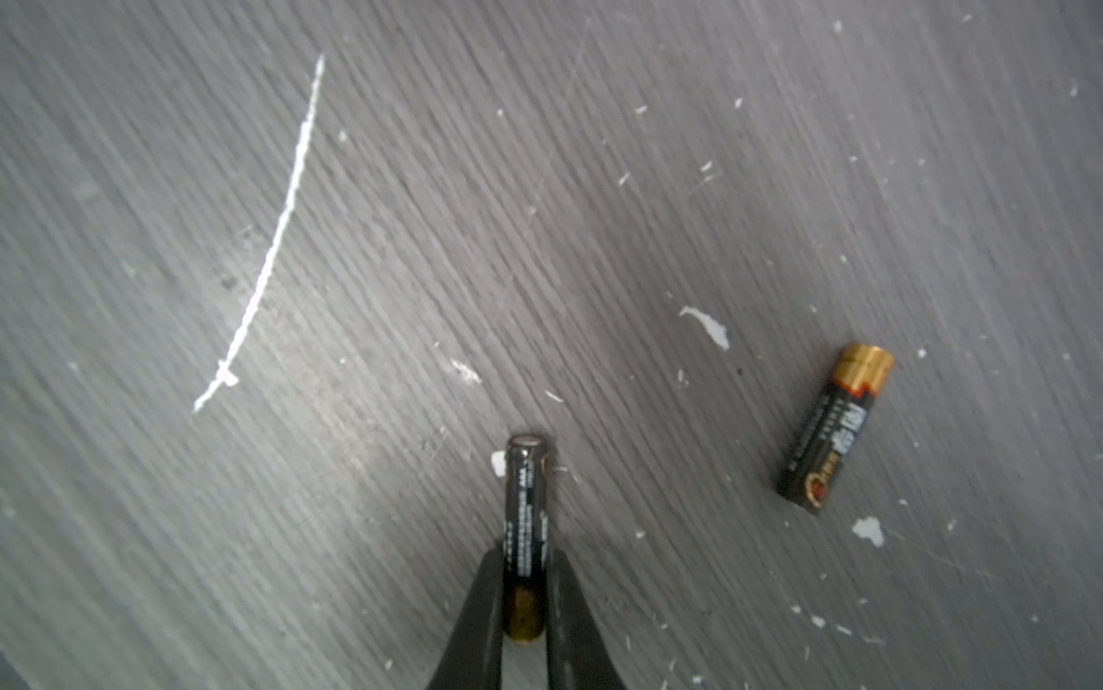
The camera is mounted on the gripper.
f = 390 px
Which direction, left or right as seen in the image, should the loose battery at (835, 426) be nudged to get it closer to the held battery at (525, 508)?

left

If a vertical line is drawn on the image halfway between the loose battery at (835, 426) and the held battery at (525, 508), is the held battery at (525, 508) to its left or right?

left

